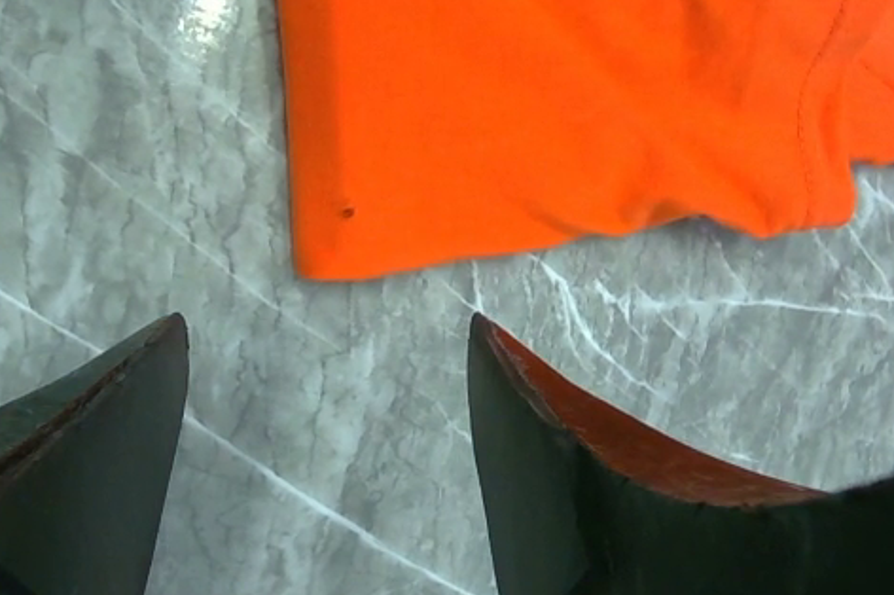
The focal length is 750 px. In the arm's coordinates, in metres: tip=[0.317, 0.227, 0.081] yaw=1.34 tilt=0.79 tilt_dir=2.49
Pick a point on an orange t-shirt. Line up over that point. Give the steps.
Orange t-shirt: pixel (576, 12)
Where the gripper would land: (242, 270)
Error right in the picture ≈ 0.101 m
Error up in the picture ≈ 0.074 m
Picture right, in the arm's axes = (cos(yaw), sin(yaw)) = (cos(1.34), sin(1.34)) = (0.229, 0.973)
Picture up, in the arm's axes = (-sin(yaw), cos(yaw)) = (-0.973, 0.229)
Move = error right × picture right + error up × picture up = 0.101 × (0.229, 0.973) + 0.074 × (-0.973, 0.229) = (-0.049, 0.115) m
New position = tip + move = (0.317, 0.227) + (-0.049, 0.115) = (0.268, 0.342) m
Distance to move = √((-0.049)² + 0.115²) = 0.125 m
Lined up already (within 0.02 m)? 0.125 ≥ 0.02, so no
